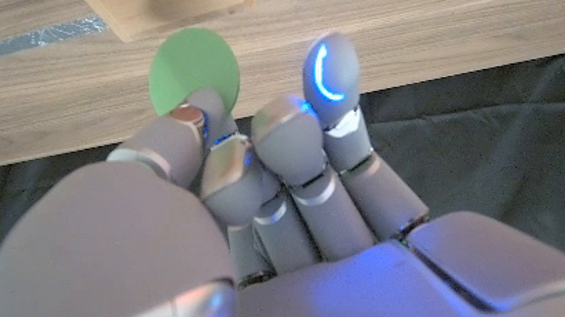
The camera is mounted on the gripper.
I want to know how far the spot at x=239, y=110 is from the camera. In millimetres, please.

510 millimetres.

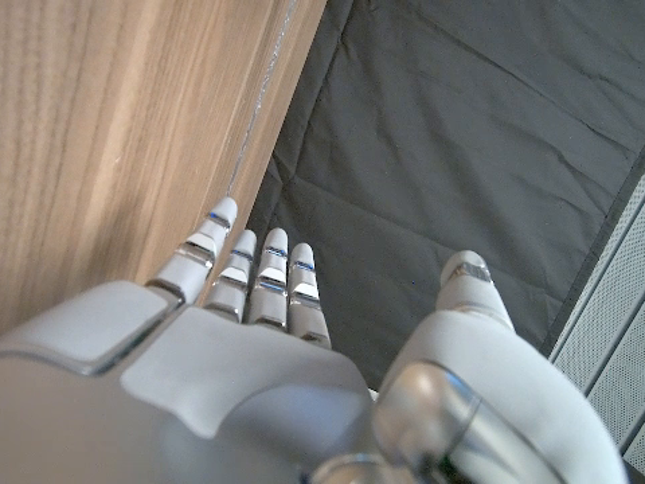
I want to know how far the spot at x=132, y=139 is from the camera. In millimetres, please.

162 millimetres.

